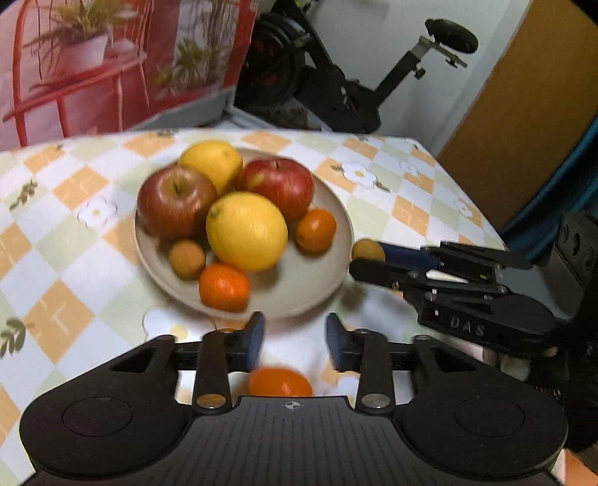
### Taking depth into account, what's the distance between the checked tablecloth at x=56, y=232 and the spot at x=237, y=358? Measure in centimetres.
23.2

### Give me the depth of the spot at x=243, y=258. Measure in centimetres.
18.9

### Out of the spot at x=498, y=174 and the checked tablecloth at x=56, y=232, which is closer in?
checked tablecloth at x=56, y=232

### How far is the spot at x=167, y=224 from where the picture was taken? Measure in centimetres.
18.8

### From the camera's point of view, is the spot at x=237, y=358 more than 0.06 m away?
yes

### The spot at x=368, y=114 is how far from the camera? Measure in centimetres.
101.4

